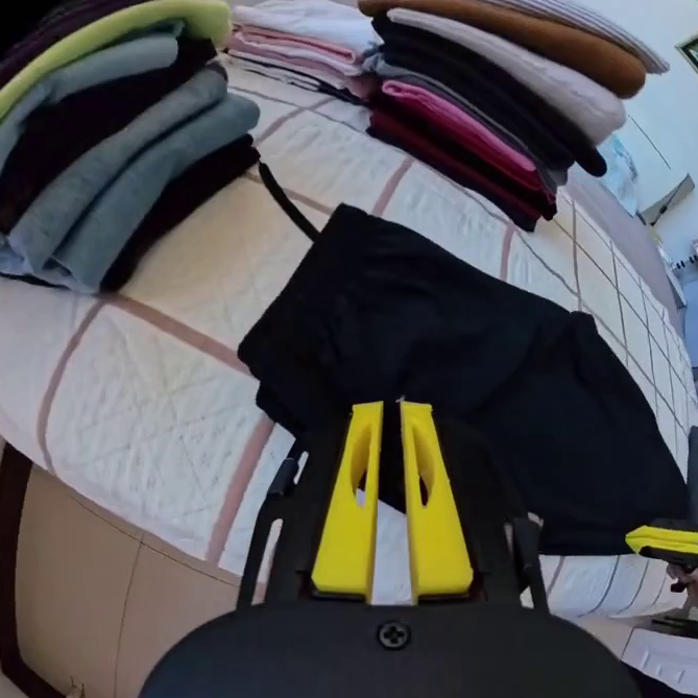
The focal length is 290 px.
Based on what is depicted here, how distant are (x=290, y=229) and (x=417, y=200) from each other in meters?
0.195

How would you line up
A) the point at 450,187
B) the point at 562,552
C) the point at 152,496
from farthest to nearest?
1. the point at 450,187
2. the point at 562,552
3. the point at 152,496

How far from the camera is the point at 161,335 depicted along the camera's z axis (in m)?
0.229

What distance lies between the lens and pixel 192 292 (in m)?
0.250

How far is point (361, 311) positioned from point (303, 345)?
0.063 metres

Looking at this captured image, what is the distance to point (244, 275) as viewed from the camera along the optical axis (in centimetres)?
27.0

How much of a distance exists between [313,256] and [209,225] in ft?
0.402

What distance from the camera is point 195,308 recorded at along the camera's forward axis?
245 millimetres

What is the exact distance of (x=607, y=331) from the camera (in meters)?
0.449

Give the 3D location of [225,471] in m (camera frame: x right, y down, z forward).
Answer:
(-0.101, 0.092, 0.209)

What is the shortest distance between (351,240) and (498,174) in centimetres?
32.3

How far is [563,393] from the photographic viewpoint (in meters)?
0.313

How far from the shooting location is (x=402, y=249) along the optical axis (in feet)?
0.939

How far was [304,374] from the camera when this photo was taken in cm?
23.0

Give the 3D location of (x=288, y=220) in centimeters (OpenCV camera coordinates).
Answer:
(-6.8, -14.3, 31.1)

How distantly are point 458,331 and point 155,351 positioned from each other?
11.02 inches

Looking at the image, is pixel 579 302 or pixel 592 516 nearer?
pixel 592 516

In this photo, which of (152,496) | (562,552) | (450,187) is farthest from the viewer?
(450,187)

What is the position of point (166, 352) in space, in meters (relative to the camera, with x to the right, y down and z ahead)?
(-0.155, -0.004, 0.225)

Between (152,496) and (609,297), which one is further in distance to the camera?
(609,297)

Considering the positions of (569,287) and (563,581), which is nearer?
(563,581)

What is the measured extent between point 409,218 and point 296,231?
0.154m

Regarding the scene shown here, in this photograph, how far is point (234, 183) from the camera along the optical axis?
31.5 cm
